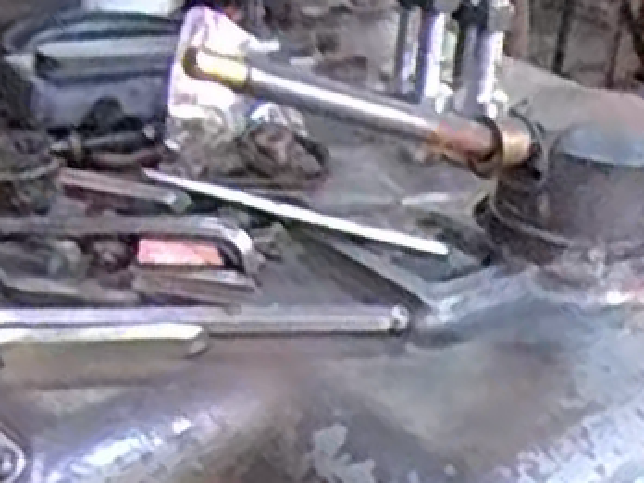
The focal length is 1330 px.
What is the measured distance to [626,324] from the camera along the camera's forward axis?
560 mm

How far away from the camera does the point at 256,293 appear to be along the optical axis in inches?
21.34

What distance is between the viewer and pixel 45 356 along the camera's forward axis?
49.2 cm

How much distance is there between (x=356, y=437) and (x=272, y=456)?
0.114ft

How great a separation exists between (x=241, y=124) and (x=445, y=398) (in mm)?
201

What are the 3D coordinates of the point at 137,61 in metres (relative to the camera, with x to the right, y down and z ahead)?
(-0.086, -0.085, 0.639)

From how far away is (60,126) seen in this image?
0.61 m

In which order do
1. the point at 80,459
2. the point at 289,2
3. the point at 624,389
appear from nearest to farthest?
the point at 80,459, the point at 624,389, the point at 289,2

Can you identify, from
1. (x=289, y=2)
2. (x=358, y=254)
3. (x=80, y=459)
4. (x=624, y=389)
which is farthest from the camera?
(x=289, y=2)

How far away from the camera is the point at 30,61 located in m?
0.64

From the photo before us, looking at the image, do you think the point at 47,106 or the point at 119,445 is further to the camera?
the point at 47,106

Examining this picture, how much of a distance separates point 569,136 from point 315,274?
0.12 meters

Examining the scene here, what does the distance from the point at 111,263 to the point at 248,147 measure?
110 millimetres

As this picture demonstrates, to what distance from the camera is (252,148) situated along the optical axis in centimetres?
63.0

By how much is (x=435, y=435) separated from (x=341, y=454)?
0.04 metres

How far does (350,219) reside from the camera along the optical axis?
23.59 inches

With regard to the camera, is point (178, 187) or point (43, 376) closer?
point (43, 376)

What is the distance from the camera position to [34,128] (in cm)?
60.4

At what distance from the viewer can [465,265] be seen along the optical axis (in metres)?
0.57

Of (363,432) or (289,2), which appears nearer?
(363,432)

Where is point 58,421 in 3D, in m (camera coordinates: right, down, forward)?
(-0.090, 0.062, 0.467)

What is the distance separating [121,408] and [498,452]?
5.33 inches

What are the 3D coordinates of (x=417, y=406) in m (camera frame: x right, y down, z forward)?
(0.035, 0.061, 0.492)
